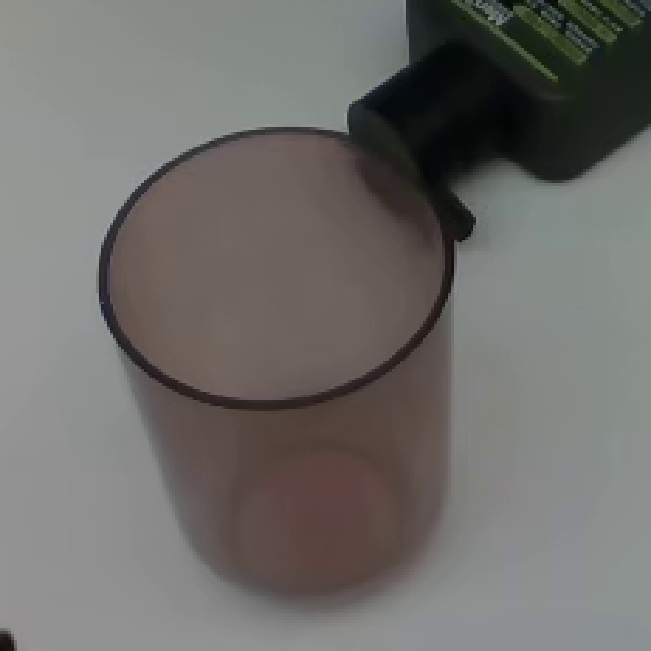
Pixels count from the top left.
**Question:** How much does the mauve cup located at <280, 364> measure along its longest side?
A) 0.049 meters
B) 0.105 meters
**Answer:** B

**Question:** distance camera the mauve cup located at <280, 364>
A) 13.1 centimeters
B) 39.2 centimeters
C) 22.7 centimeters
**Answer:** B

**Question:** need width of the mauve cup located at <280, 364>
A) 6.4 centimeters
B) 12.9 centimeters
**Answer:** A

